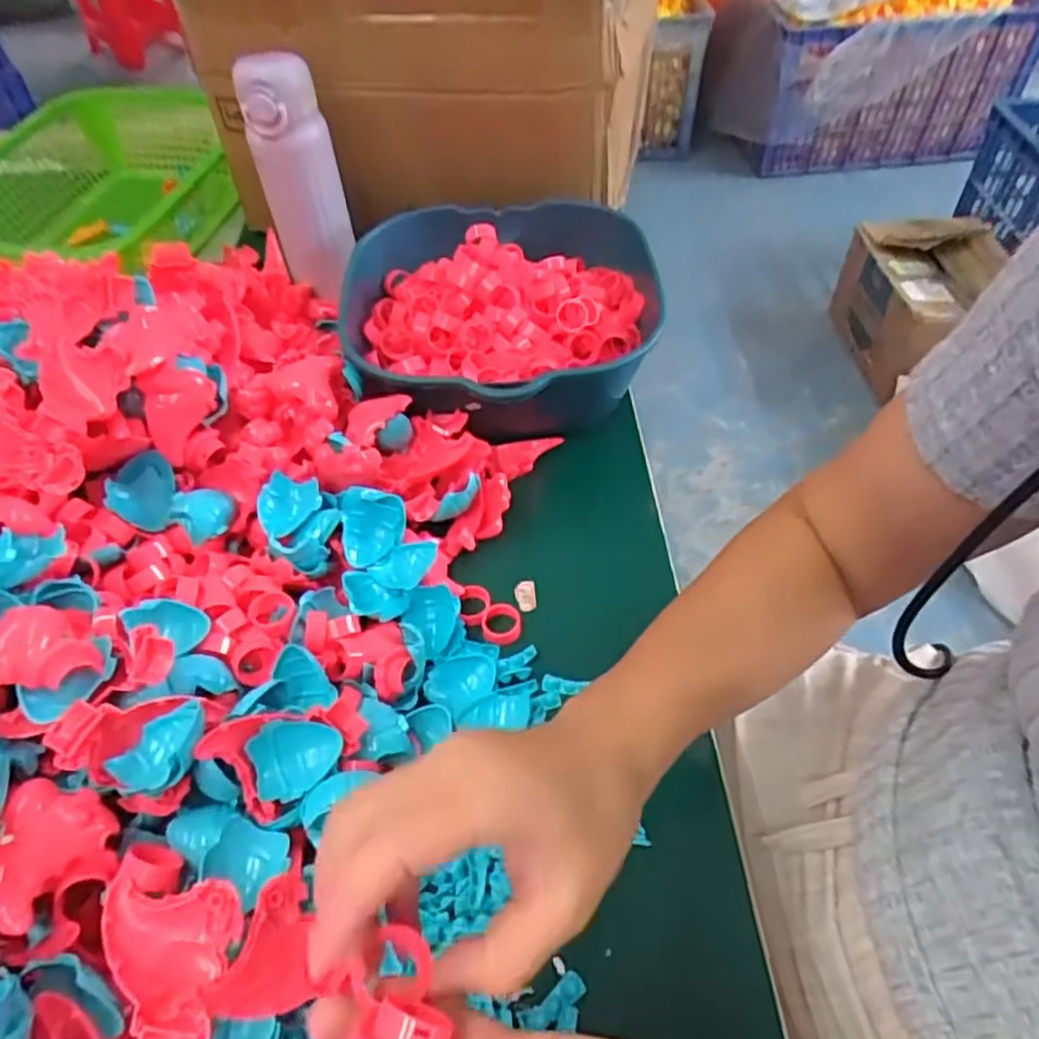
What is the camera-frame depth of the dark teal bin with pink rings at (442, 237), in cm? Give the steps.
Edge pixels: (337, 321), (663, 321)
Real size across the line of sight ~ 27.2 cm
Size in pixels = 663 - 337 = 326 px
Focal length ~ 720 px
Depth = focal length * real size / size in pixels = 720 * 27.2 / 326 = 60.1 cm
